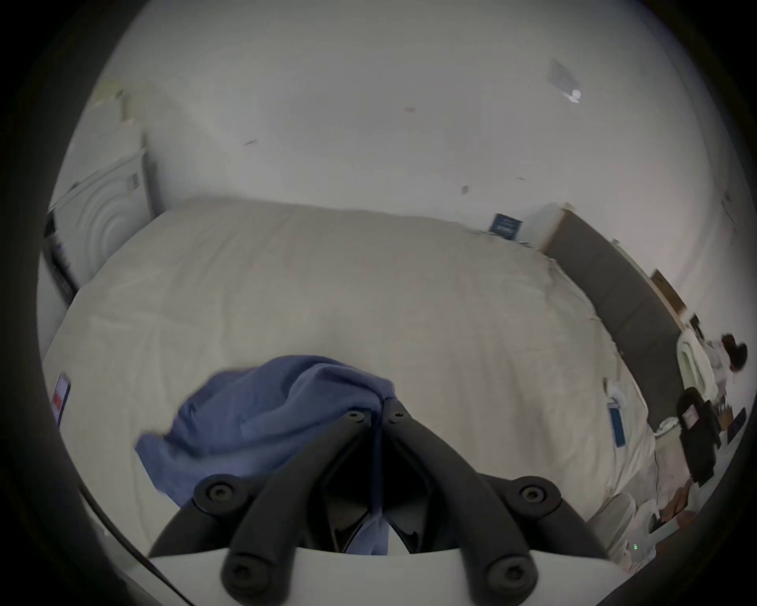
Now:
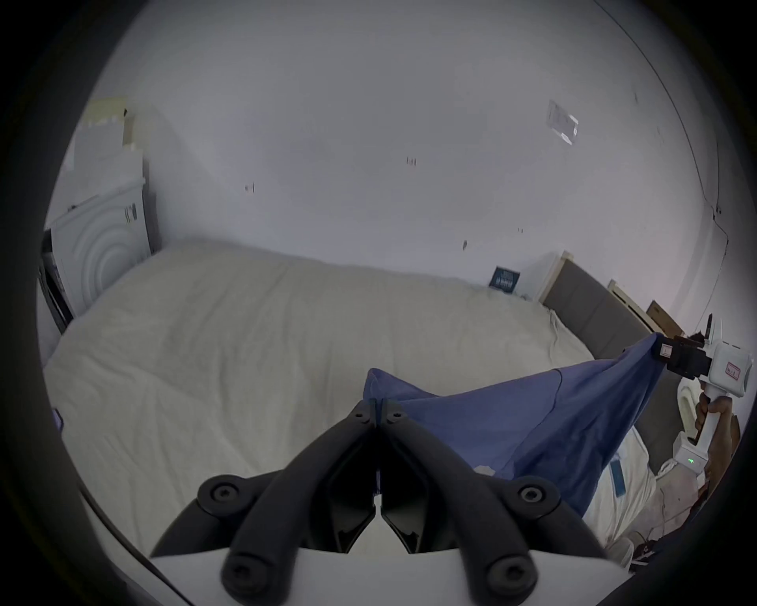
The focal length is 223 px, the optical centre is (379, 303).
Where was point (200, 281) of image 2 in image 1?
[204, 231]
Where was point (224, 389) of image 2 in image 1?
[227, 317]
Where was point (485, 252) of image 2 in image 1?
[485, 197]
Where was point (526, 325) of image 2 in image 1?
[526, 269]
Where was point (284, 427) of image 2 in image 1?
[284, 346]
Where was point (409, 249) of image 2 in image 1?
[408, 193]
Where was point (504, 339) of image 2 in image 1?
[503, 278]
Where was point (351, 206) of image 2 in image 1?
[350, 153]
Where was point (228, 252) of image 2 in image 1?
[230, 205]
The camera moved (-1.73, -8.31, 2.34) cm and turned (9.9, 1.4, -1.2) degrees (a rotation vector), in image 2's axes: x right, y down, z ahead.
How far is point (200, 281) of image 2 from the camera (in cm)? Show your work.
Same point in image 1: (204, 231)
Lens distortion: too large to triangulate
Estimated depth ≈ 59.8 cm
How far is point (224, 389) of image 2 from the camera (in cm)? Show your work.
Same point in image 1: (227, 317)
Lens distortion: too large to triangulate
Estimated depth ≈ 35.7 cm
